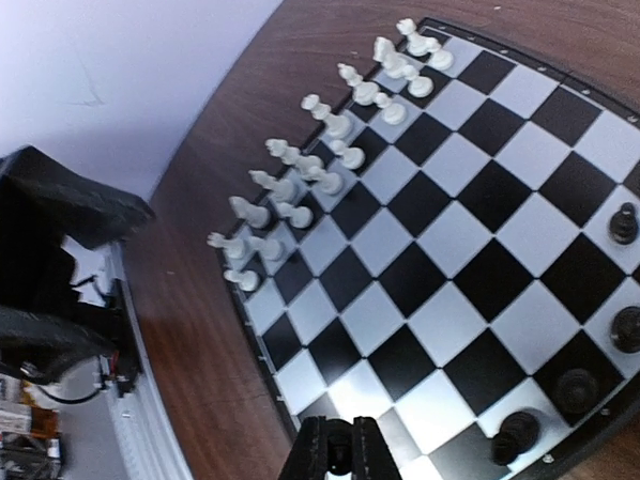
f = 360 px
<question>Compare the depth of pixel (561,353) and pixel (138,246); which is closer to the camera? Answer in a sentence.</question>
<answer>That would be pixel (561,353).</answer>
<question>how far is it pixel (447,221) to pixel (138,246)
Use m. Tell me briefly.</question>
<answer>Roughly 0.479 meters.</answer>
<question>I'd like the distance from the camera to pixel (400,405). Use m. Answer in a sentence.</question>
<answer>That's 0.169 meters.</answer>
